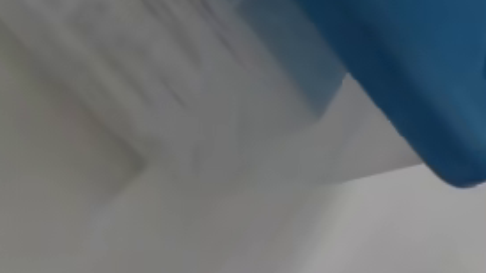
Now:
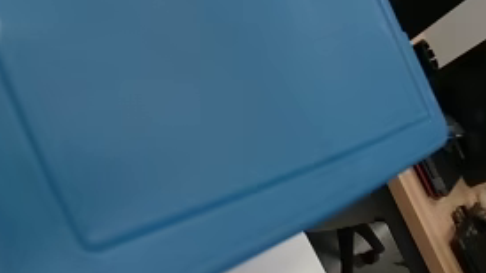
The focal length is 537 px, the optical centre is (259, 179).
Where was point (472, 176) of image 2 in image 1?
out of view
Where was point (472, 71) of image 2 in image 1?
out of view
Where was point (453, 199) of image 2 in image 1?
out of view
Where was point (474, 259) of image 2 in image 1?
out of view
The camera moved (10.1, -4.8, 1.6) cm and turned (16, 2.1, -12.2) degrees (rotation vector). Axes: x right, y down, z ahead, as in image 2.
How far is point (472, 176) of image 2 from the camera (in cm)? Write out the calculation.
Same point in image 1: out of view, so can't triangulate
Depth by eye: about 119.6 cm
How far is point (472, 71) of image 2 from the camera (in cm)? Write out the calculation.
Same point in image 1: out of view, so can't triangulate
Depth by eye: about 112.2 cm
